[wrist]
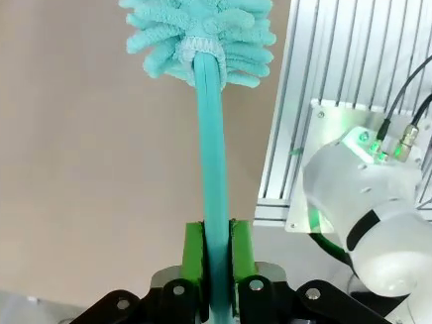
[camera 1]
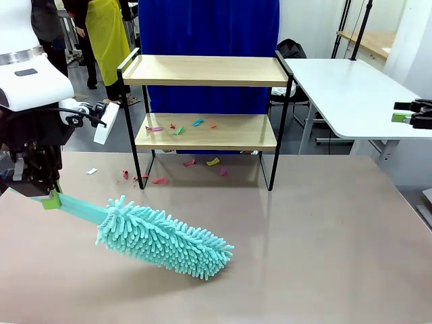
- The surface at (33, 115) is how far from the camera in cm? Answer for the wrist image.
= 37.7
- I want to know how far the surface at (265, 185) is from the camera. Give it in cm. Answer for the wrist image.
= 60.2
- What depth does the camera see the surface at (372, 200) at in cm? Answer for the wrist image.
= 43.6
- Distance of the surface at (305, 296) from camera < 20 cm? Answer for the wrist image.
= Yes
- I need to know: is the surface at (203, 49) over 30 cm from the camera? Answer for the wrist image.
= No
